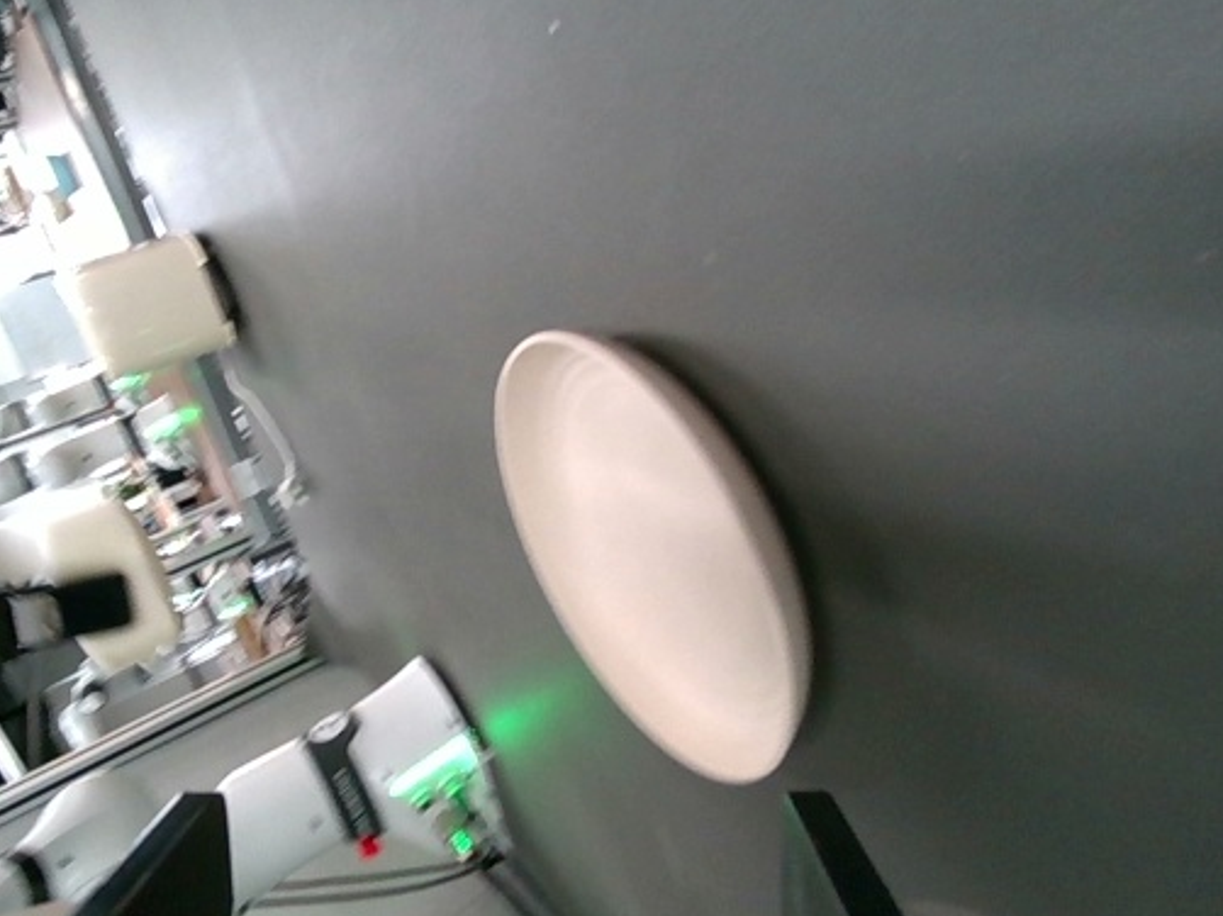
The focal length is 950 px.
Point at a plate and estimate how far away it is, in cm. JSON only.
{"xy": [649, 529], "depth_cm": 39.9}
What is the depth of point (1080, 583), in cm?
22.8
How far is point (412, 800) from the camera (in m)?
0.892
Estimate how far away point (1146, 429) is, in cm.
19.7
